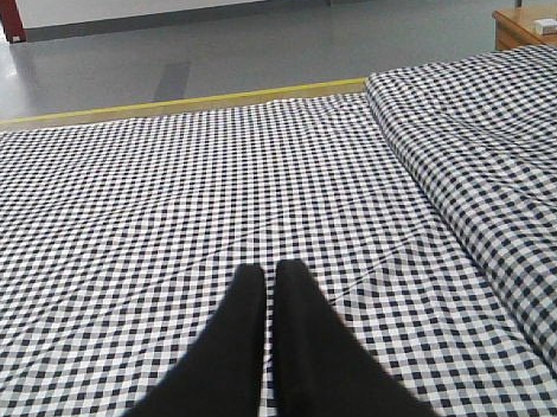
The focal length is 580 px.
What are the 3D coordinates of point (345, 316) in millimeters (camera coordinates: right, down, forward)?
(87, 140, 780)

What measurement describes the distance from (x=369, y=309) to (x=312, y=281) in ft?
2.288

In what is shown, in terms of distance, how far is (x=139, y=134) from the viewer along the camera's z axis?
1.417 metres

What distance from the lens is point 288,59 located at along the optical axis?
3.544m

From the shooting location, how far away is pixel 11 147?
142.7 centimetres

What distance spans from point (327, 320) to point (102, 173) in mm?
1208

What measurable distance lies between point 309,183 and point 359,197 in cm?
11.2

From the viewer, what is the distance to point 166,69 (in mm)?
3677

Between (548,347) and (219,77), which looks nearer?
(548,347)

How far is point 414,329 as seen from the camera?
74.6 cm

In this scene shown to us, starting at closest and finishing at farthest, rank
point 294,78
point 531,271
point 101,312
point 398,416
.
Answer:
point 398,416 < point 531,271 < point 101,312 < point 294,78

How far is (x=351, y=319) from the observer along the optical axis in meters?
0.776

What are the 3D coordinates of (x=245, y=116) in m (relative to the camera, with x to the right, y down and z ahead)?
(-0.081, -0.227, 1.435)

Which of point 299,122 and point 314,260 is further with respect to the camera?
point 299,122

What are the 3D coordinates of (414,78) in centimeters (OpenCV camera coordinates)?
(31.0, -29.6, 132.6)

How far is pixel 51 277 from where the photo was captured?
3.035 feet

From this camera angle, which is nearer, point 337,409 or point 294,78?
point 337,409

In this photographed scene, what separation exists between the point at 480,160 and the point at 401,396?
938mm

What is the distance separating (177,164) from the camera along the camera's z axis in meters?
1.234

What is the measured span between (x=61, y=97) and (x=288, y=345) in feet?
12.068

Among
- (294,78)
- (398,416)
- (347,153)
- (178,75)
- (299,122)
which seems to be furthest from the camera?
(178,75)

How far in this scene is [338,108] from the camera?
1.406 metres

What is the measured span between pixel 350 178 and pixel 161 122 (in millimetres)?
593
